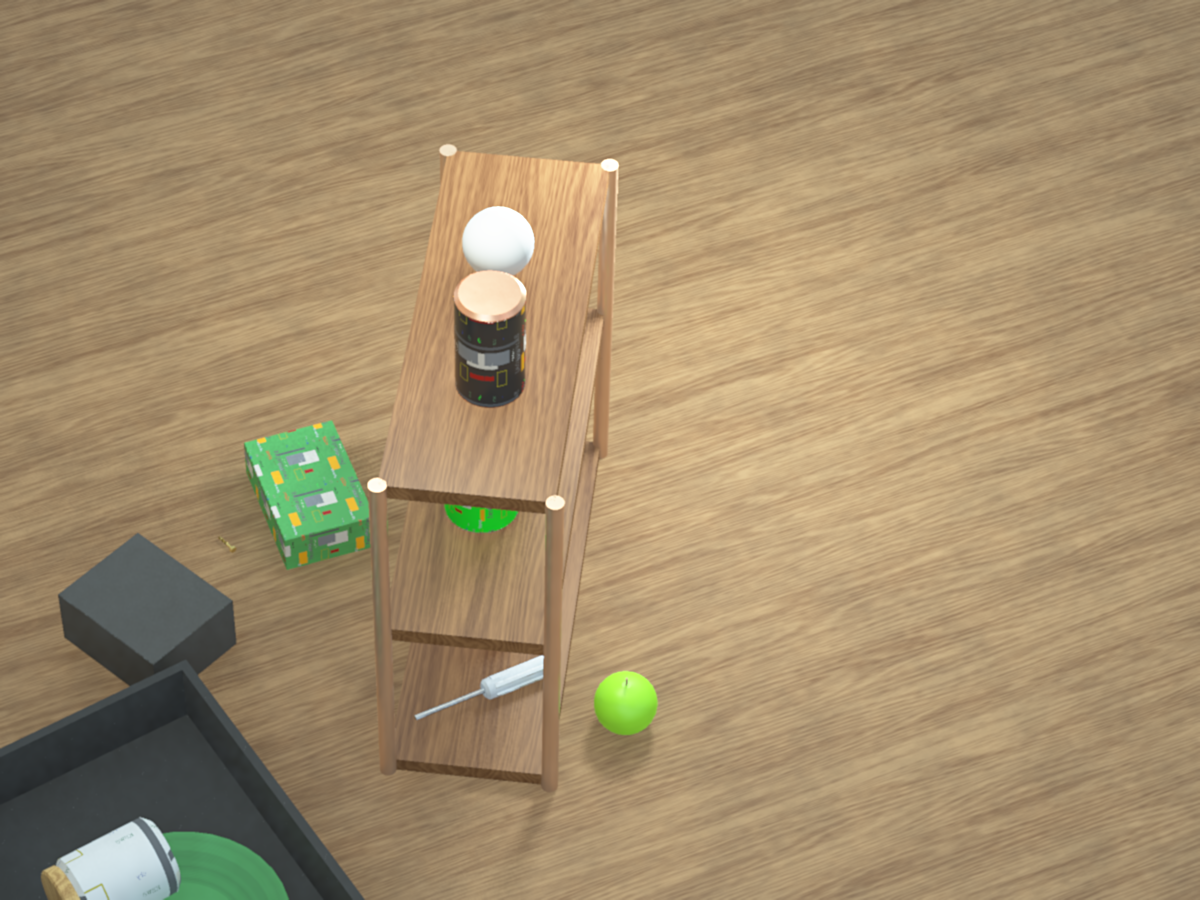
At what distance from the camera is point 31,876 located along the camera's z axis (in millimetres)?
3248

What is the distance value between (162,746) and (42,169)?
34.81 inches

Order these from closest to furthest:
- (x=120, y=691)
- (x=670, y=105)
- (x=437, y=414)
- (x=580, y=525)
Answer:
1. (x=437, y=414)
2. (x=120, y=691)
3. (x=580, y=525)
4. (x=670, y=105)

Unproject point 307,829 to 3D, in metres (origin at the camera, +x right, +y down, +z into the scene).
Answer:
(-0.281, 0.365, 3.205)

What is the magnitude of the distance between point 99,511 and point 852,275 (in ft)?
2.994

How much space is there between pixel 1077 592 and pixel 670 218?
0.707 metres

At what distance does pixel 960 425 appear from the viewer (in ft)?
12.109

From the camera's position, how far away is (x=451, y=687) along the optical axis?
3.401m

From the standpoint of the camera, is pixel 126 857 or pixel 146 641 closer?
pixel 126 857

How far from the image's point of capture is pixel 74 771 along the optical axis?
3335mm

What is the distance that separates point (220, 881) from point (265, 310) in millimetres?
797

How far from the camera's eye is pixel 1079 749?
338.7 centimetres

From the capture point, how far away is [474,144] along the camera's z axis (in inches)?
156.95

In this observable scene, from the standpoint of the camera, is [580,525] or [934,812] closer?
[934,812]

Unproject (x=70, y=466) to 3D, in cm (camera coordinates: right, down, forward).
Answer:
(-57.5, 1.8, 361.9)

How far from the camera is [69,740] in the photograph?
3303 mm

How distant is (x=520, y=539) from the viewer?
10.723 feet
